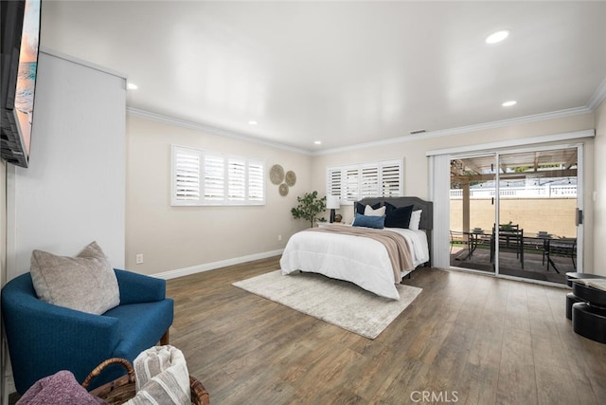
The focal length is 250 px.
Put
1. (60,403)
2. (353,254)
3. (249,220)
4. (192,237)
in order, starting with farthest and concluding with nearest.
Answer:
(249,220) > (192,237) > (353,254) > (60,403)

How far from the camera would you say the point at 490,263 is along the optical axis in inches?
175

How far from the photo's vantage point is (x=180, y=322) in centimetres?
252

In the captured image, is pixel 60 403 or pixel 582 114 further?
pixel 582 114

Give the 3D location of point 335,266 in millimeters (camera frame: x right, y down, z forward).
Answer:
(457, 888, 3479)

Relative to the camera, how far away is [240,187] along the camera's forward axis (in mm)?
4969

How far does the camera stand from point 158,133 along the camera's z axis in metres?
3.87

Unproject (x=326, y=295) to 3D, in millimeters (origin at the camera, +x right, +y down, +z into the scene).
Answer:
(298, 1193, 3195)

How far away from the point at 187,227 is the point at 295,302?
2338mm

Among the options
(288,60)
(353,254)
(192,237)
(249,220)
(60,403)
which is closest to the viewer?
(60,403)

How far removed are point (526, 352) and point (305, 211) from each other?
4.62 m

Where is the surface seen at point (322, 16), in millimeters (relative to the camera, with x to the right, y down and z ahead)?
(140, -1339, 1793)

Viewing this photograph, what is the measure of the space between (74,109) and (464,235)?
18.8 ft

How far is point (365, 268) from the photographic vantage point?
3.15m

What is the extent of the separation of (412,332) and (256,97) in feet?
10.3

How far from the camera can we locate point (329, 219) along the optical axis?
20.5 ft

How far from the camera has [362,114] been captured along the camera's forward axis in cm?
375

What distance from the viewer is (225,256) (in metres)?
4.71

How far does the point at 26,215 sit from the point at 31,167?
1.11 ft

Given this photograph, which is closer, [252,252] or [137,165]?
[137,165]

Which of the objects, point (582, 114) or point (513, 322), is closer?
point (513, 322)

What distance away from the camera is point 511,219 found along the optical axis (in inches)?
164

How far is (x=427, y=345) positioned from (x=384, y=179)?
367 cm
